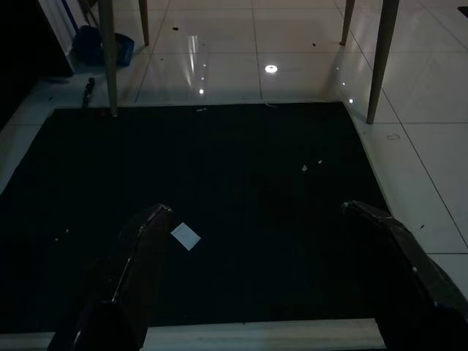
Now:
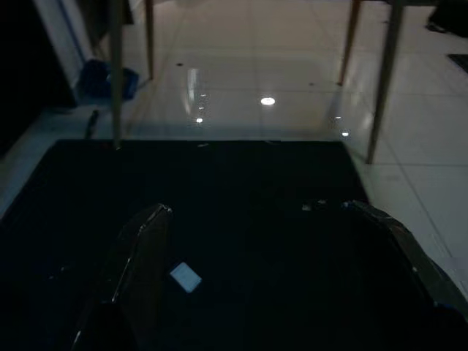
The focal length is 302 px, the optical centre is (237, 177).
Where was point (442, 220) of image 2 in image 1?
[443, 178]
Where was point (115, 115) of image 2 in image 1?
[110, 83]
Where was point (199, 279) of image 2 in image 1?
[199, 238]
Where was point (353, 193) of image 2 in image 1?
[353, 154]
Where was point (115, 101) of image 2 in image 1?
[110, 69]
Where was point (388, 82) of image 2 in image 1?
[391, 35]
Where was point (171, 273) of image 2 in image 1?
[172, 232]
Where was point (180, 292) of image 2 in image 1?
[181, 250]
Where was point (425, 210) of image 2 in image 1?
[427, 168]
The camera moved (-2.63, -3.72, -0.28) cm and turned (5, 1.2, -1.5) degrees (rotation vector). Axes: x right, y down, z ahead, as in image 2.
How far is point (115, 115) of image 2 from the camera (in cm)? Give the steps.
In image 1: (110, 83)
Lens distortion: small
Corrected for the turn = (110, 83) rotated by (-5, -1.2, 1.5) degrees = (108, 107)
Parallax in y = 107 − 115 = -8 px, too small to triangulate
Depth by eye ≈ 112.8 cm
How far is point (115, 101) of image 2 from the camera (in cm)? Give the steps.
In image 1: (110, 69)
Lens distortion: small
Corrected for the turn = (110, 69) rotated by (-5, -1.2, 1.5) degrees = (109, 94)
Parallax in y = 94 − 101 = -7 px, too small to triangulate
Depth by eye ≈ 109.5 cm
